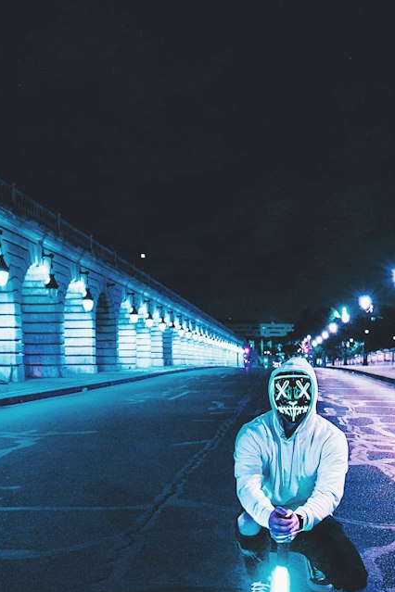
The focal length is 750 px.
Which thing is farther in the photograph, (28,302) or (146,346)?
(146,346)

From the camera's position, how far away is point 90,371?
4968cm

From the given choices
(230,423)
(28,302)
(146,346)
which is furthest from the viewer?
(146,346)

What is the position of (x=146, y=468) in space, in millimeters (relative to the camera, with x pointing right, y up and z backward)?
(-725, -2489, -10662)

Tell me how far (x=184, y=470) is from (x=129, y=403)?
1447 centimetres

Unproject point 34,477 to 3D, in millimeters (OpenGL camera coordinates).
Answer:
(-2133, -2416, -9925)

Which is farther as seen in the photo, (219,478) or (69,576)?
(219,478)

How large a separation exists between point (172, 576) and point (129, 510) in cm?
256

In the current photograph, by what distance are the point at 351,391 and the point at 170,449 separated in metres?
19.2

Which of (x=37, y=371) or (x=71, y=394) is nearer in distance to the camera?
(x=71, y=394)

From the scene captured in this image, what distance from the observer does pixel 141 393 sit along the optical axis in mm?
31263

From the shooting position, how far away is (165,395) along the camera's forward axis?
3001 centimetres

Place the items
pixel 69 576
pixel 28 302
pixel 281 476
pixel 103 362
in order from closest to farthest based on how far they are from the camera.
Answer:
pixel 281 476
pixel 69 576
pixel 28 302
pixel 103 362

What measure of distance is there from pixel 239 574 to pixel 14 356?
30.6 m

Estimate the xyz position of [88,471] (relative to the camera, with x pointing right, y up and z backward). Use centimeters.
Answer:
(-151, -245, -1040)

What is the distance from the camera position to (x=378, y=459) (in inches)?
431

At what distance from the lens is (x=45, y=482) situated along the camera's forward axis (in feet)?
31.3

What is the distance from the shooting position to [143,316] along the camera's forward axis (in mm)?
63866

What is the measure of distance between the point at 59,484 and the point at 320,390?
24338mm

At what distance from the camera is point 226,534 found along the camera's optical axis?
647 centimetres

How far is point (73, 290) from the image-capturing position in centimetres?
4627

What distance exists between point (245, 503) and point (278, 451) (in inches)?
15.2

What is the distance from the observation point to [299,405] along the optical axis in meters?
4.18
